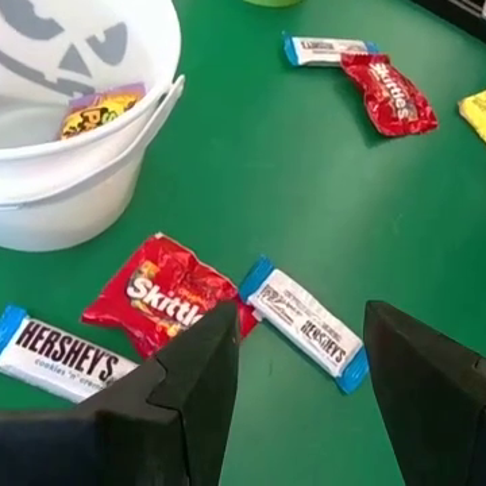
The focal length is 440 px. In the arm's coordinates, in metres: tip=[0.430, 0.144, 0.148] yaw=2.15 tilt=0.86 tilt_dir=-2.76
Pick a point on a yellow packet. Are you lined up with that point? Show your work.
Yellow packet: pixel (99, 111)
Spot straight below the gripper: (225, 410)
Offset right in the image ≈ -0.090 m
Offset up in the image ≈ 0.160 m
Image right, in the arm's axes = (cos(yaw), sin(yaw)) = (cos(2.15), sin(2.15)) = (-0.547, 0.837)
Image up, in the arm's axes = (-sin(yaw), cos(yaw)) = (-0.837, -0.547)
Move = offset right × image right + offset up × image up = -0.090 × (-0.547, 0.837) + 0.160 × (-0.837, -0.547) = (-0.085, -0.163) m
New position = tip + move = (0.430, 0.144) + (-0.085, -0.163) = (0.345, -0.019) m
Length of the move = √((-0.085)² + (-0.163)²) = 0.184 m
Lined up (within 0.02 m)? 0.184 ≥ 0.02, so no
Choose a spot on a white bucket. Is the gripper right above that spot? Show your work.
White bucket: pixel (10, 123)
Spot straight below the gripper: (225, 410)
Offset right in the image ≈ -0.150 m
Offset up in the image ≈ 0.167 m
Image right, in the arm's axes = (cos(yaw), sin(yaw)) = (cos(2.15), sin(2.15)) = (-0.547, 0.837)
Image up, in the arm's axes = (-sin(yaw), cos(yaw)) = (-0.837, -0.547)
Move = offset right × image right + offset up × image up = -0.150 × (-0.547, 0.837) + 0.167 × (-0.837, -0.547) = (-0.058, -0.217) m
New position = tip + move = (0.430, 0.144) + (-0.058, -0.217) = (0.372, -0.073) m
Length of the move = √((-0.058)² + (-0.217)²) = 0.225 m
Lined up (within 0.02 m)? 0.225 ≥ 0.02, so no
